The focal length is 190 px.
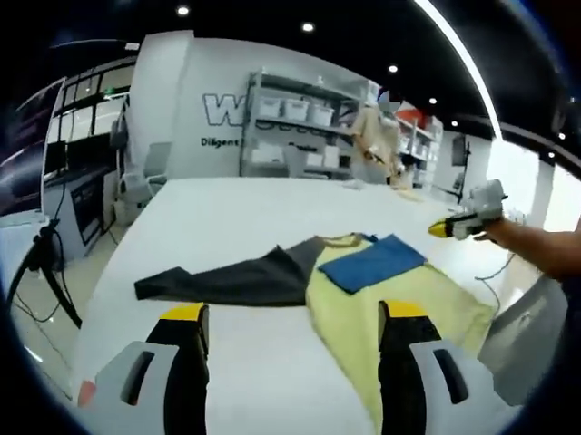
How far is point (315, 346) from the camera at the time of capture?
0.650ft

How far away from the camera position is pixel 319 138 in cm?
294.6

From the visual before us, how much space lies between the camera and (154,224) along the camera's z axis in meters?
0.419

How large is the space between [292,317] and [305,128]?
9.677 feet

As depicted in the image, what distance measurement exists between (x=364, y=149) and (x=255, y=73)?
1.913 m

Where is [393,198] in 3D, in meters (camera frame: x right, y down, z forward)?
(0.617, -0.118, 1.091)

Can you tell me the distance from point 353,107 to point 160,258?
341.6 cm

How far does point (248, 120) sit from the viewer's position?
90.89 inches

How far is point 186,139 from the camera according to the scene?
2.106m

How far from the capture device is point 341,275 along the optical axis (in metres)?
0.334

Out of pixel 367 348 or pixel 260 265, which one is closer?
pixel 367 348

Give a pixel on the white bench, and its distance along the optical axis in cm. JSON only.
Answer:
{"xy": [245, 217], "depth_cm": 53.9}

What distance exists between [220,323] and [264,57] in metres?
3.097

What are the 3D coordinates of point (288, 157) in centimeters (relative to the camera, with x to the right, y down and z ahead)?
(-6.4, -58.2, 182.3)

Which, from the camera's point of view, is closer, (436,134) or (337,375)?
(337,375)

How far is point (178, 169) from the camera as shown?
2.196m

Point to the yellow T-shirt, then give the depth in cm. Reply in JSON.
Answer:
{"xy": [363, 319], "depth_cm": 24.1}

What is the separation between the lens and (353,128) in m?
1.583

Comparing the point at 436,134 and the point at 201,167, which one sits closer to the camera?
the point at 201,167

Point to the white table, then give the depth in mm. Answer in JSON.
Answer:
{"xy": [227, 217], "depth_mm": 523}
